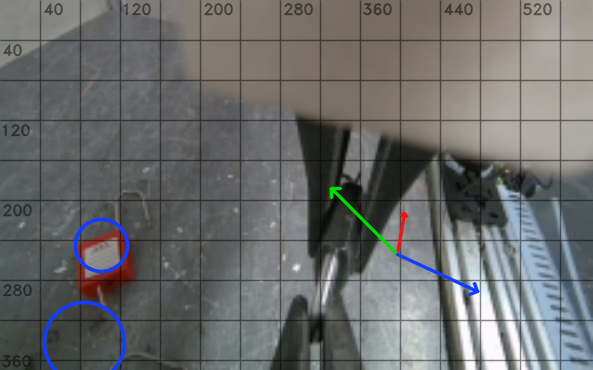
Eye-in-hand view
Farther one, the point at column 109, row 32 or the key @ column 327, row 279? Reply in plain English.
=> The point at column 109, row 32, by depth.
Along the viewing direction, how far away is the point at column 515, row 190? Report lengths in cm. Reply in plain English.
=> 38 centimeters.
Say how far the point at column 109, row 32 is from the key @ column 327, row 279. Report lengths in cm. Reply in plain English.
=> Close to 71 centimeters.
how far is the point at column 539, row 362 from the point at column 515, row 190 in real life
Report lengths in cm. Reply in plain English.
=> The distance is about 21 centimeters.
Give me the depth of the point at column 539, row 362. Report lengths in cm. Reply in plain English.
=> It's 26 centimeters away.
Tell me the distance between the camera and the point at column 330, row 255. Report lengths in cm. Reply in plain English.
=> I'd say 10 centimeters.
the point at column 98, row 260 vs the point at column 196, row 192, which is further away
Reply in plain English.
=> The point at column 196, row 192 is further.
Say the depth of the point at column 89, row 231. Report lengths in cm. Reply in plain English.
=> 32 centimeters, roughly.
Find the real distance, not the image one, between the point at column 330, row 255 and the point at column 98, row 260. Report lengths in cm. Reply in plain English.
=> The distance is about 27 centimeters.
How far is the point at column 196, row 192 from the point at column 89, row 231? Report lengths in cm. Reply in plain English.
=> It comes to 11 centimeters.
